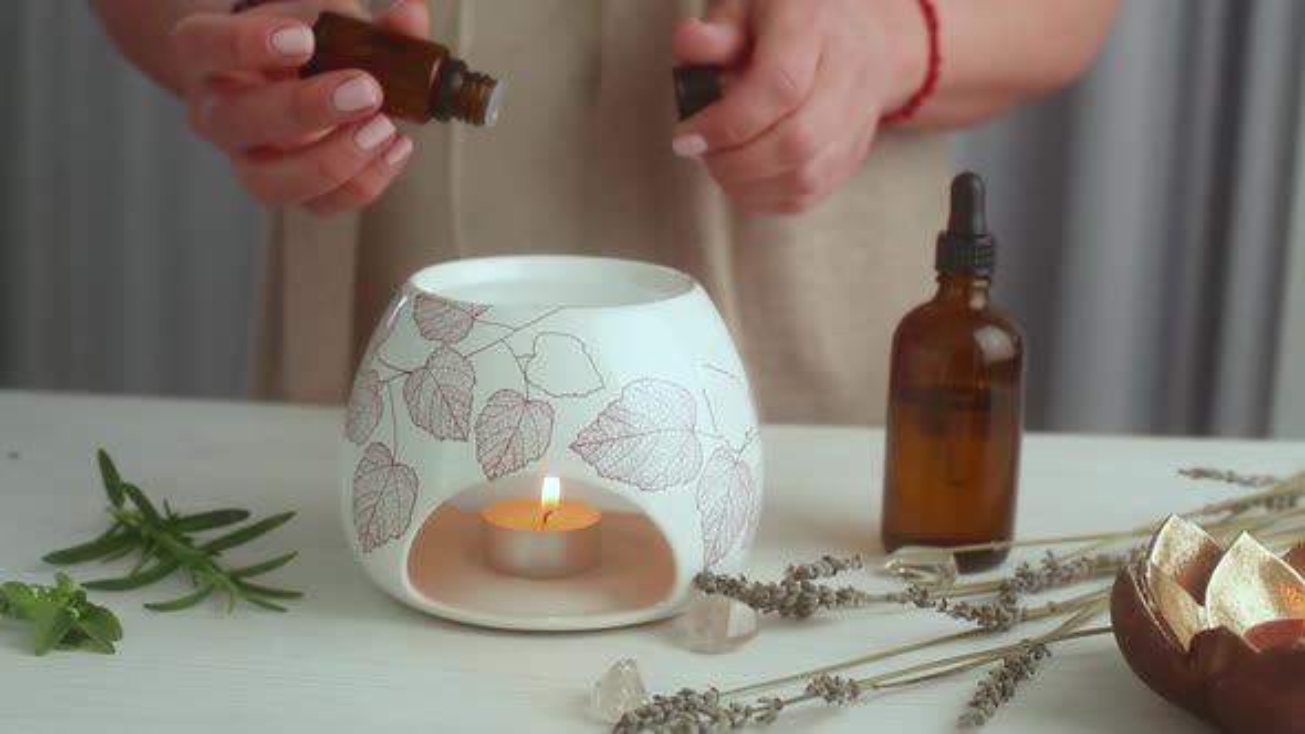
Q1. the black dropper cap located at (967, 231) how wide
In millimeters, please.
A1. 18 millimeters

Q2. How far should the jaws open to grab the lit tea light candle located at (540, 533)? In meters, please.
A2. 0.039 meters

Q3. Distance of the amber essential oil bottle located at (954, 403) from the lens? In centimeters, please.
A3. 92.9 centimeters

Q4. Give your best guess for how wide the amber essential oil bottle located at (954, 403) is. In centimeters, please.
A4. 4.5 centimeters

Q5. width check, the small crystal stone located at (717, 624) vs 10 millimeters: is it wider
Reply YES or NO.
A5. YES

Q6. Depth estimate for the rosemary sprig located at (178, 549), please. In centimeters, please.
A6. 91.0 centimeters

